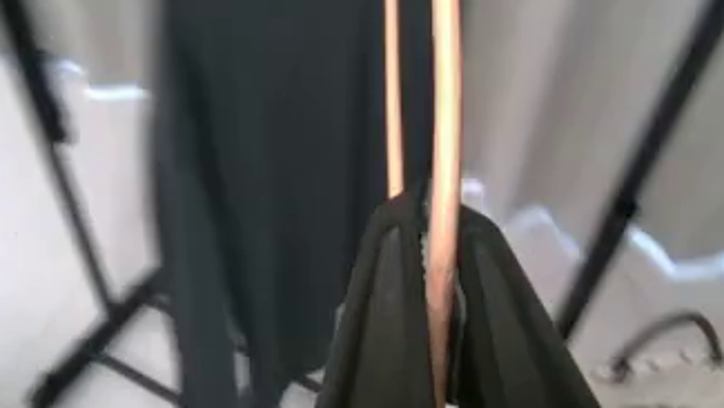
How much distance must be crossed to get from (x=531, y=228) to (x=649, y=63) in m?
0.469

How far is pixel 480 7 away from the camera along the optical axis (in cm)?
127.6

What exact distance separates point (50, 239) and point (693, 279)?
1.333 meters

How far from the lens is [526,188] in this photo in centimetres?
155.3

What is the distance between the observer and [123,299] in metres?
1.318

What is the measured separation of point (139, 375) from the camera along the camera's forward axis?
1246 millimetres

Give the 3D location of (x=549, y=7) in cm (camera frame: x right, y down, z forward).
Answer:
(32.1, -33.6, 124.9)

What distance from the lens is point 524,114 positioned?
142.0 centimetres

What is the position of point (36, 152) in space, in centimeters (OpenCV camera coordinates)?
(-70.8, -11.1, 157.6)

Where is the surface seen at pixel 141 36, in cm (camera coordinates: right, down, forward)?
(-48.3, -36.5, 159.8)

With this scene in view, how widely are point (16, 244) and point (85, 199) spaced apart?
16.3 cm

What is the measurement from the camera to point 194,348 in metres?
0.713

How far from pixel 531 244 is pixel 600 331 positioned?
24.5 centimetres

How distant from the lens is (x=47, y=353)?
4.164 feet

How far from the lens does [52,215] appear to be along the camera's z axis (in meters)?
1.472

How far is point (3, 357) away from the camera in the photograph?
4.120 ft

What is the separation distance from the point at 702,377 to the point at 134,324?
952 millimetres
